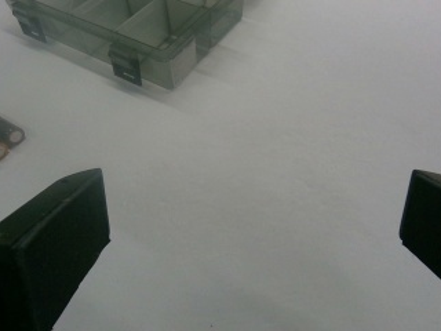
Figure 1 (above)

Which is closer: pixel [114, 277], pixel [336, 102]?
Pixel [114, 277]
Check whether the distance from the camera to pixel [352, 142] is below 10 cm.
No
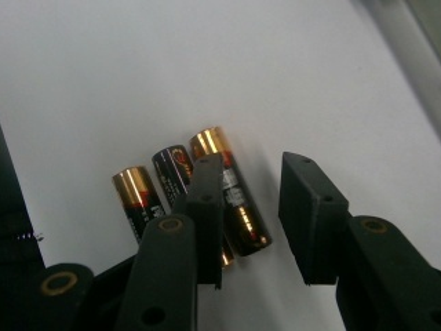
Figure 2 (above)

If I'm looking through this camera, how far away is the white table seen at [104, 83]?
13.4 cm
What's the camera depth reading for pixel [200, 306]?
12.0 cm
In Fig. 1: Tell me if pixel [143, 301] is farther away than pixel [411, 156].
No
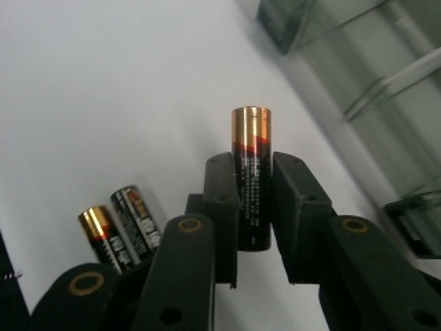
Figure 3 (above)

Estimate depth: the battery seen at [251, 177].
9.3 cm
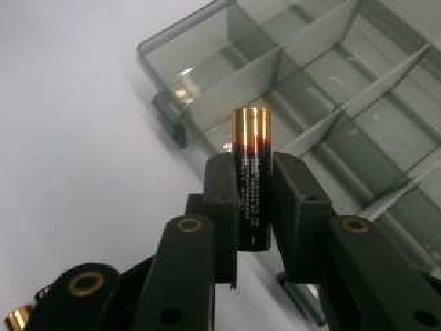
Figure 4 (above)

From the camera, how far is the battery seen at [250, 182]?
9.3 cm
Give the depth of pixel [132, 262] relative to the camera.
17.3 cm
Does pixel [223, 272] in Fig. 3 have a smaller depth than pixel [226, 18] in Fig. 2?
Yes
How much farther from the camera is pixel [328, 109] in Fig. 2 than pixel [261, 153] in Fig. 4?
3.0 cm
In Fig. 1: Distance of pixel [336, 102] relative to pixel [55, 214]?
23.1 cm
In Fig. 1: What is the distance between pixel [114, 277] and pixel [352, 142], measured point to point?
18.6 cm
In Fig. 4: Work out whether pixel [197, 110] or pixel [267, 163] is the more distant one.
Pixel [197, 110]
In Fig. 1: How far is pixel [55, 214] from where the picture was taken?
6.6 cm
